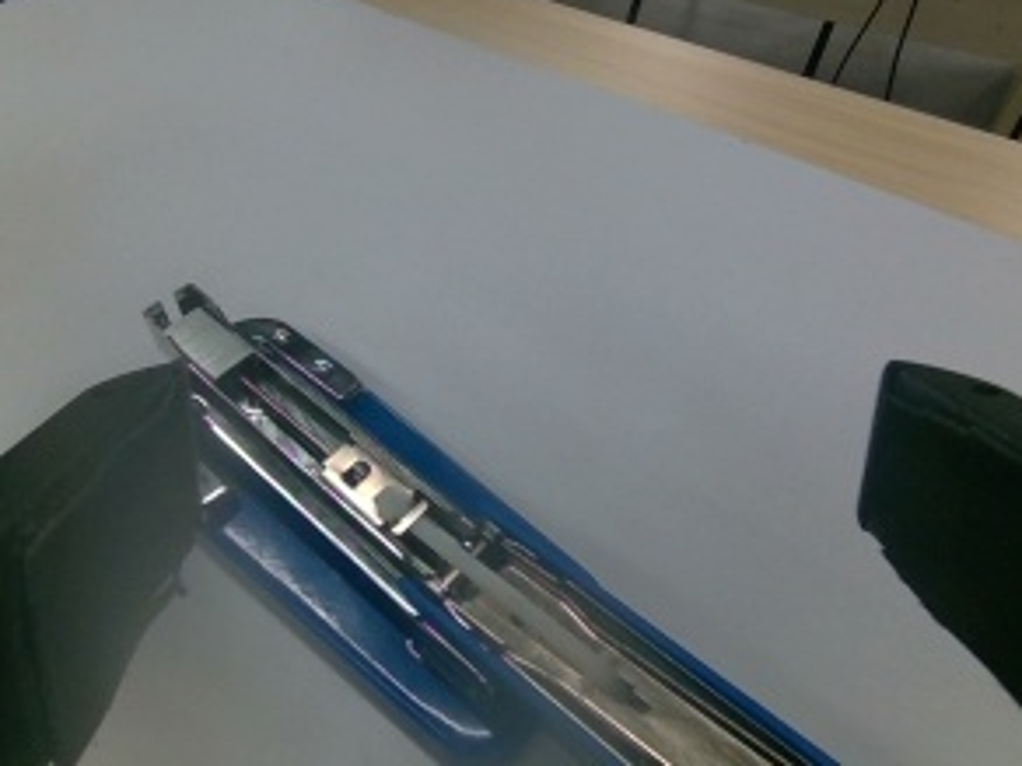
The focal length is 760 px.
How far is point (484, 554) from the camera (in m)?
0.151
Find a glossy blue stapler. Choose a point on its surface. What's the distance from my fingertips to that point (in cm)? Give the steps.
Where the fingertips would meet: at (520, 403), depth ≈ 11.2 cm
Glossy blue stapler: at (474, 627), depth ≈ 14.1 cm
Forward = object depth − fingertip depth = 14.1 − 11.2 = 2.9 cm
Right of the fingertips ≈ -0.6 cm
Down from the fingertips ≈ 4.4 cm
Total distance = √(forward² + right² + down²) = √(2.9² + (-0.6)² + 4.4²) = 5.3 cm
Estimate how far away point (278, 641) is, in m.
0.173
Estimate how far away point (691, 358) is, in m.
0.224
